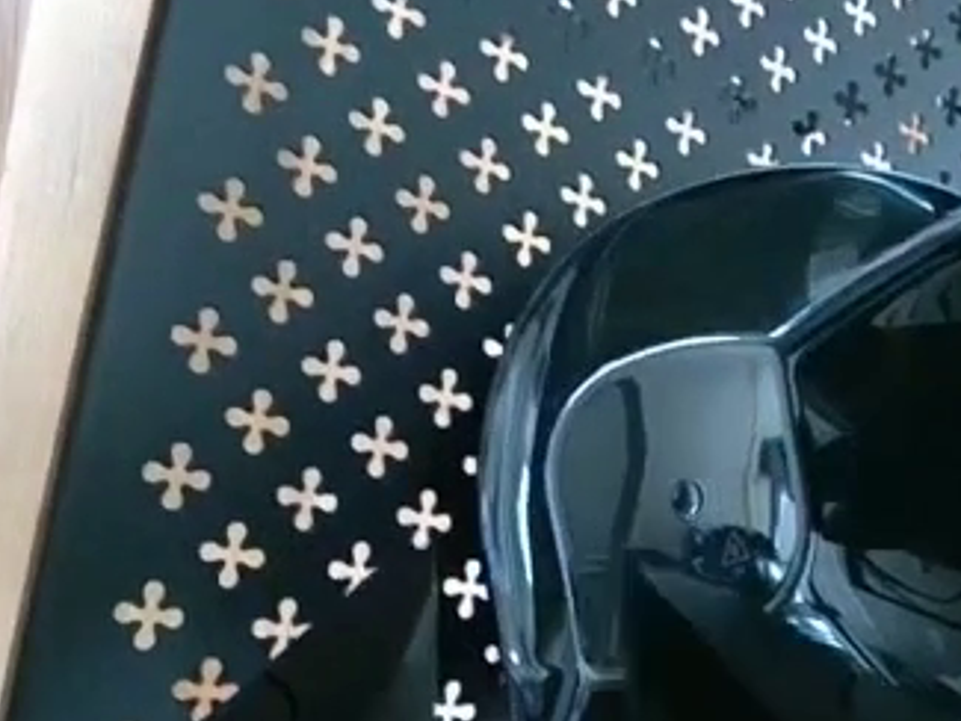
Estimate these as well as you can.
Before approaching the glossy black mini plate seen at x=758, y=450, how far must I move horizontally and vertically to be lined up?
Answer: 29 millimetres to the right and 9 millimetres up
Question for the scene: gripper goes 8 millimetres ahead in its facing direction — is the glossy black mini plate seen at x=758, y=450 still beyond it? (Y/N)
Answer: Y
